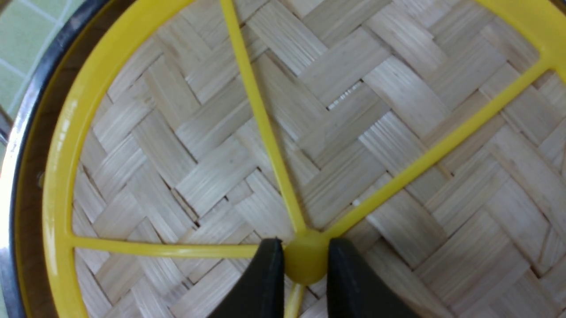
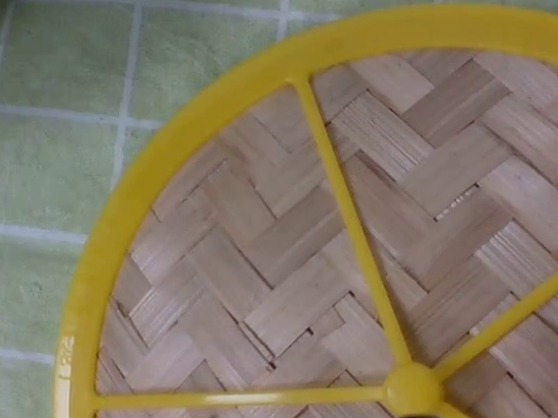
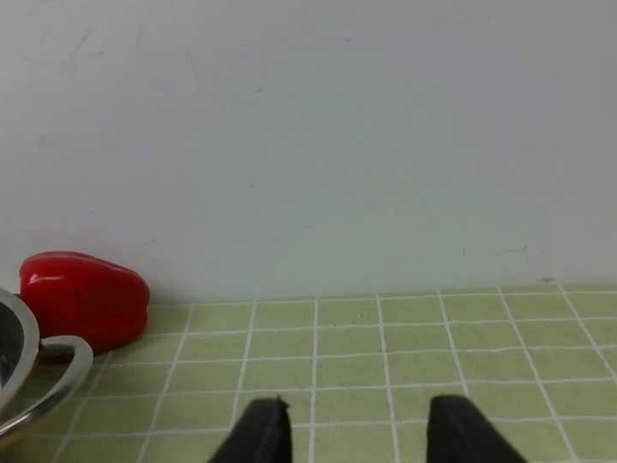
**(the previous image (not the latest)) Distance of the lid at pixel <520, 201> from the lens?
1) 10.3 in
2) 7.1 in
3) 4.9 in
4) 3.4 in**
1) 10.3 in

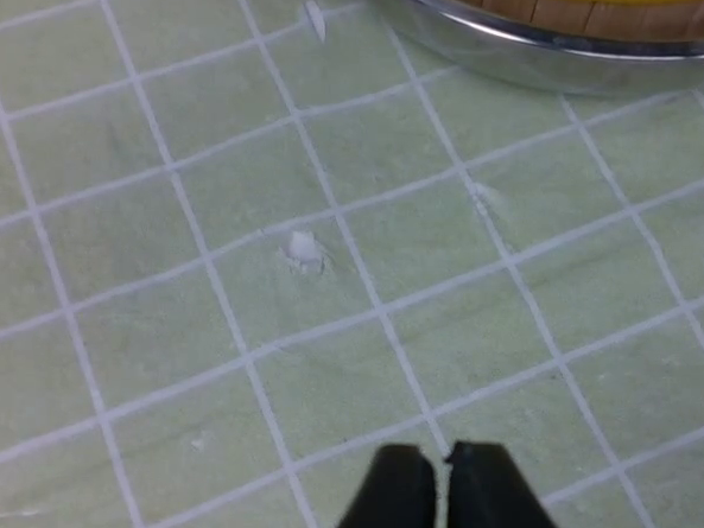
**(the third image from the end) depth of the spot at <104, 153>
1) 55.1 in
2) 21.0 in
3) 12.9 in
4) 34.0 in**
3) 12.9 in

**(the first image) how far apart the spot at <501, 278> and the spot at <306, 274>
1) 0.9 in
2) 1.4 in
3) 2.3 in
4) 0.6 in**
3) 2.3 in

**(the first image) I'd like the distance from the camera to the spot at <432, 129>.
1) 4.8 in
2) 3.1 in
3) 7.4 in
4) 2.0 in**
1) 4.8 in

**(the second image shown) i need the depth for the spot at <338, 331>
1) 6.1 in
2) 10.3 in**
2) 10.3 in

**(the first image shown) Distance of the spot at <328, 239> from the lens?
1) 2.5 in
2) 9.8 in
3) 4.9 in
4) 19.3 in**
3) 4.9 in

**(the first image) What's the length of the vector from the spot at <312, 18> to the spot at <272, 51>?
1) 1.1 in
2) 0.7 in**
2) 0.7 in

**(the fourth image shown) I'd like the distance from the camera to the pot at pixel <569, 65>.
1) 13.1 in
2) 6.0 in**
1) 13.1 in

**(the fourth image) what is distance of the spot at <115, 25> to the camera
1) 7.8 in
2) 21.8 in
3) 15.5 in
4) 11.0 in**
3) 15.5 in

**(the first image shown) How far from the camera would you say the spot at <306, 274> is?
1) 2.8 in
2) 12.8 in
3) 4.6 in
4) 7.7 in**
3) 4.6 in

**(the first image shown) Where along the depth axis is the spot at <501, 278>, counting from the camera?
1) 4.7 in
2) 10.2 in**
1) 4.7 in

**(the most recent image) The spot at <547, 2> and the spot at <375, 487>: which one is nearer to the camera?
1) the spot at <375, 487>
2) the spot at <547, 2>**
1) the spot at <375, 487>

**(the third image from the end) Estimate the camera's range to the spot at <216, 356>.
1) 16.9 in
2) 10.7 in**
2) 10.7 in

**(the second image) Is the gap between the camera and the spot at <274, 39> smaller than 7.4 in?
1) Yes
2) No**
2) No

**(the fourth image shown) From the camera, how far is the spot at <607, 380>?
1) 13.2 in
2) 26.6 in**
1) 13.2 in

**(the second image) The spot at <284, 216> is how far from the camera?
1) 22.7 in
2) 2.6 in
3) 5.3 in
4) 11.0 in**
4) 11.0 in

